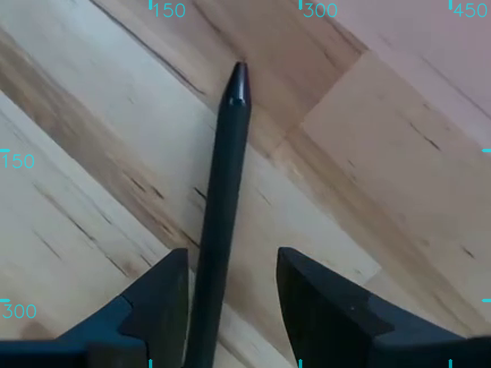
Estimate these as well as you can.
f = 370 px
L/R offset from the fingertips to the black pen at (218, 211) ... 6 mm to the left
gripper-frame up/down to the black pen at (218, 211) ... 12 mm up
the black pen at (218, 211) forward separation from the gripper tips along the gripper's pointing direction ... 12 mm
